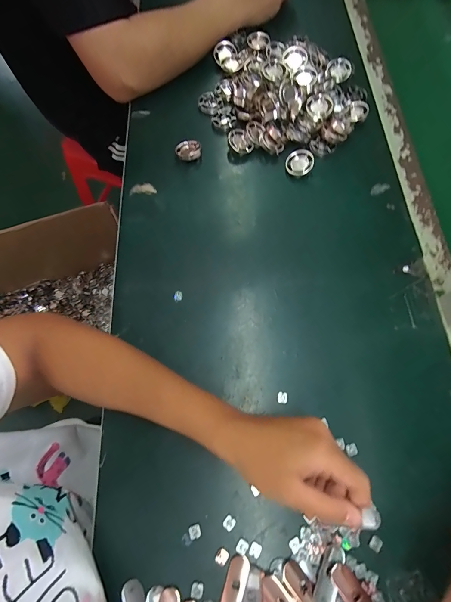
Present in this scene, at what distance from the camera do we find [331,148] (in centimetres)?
45.1

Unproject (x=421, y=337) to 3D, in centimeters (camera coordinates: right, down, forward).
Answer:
(23.1, 4.3, 35.7)

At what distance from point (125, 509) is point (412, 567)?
27.9cm

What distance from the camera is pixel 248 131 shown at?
0.450 meters

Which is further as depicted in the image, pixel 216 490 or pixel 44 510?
pixel 216 490

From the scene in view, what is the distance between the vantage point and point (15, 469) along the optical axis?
307mm

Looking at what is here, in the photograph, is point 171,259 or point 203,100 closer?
point 171,259

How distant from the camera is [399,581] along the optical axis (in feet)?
0.918

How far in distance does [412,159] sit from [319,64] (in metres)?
0.218

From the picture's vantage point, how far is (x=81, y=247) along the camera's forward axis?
3.298ft

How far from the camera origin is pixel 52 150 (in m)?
1.279

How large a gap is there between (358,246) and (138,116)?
395mm

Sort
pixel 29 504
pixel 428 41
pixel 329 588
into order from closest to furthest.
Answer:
pixel 29 504 < pixel 329 588 < pixel 428 41

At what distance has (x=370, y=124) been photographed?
0.470m

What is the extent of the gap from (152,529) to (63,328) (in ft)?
0.708

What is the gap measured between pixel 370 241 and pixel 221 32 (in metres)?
0.440

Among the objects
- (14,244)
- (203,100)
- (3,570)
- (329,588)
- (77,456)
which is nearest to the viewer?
(3,570)

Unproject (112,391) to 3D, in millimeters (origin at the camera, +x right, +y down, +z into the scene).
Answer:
(-110, 88, 294)

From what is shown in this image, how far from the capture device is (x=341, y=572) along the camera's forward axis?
0.278 m

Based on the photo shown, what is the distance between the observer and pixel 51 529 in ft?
0.804

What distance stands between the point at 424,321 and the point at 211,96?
458 millimetres

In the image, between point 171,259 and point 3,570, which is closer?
point 3,570

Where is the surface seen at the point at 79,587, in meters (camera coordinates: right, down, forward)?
(-0.116, 0.227, 0.240)
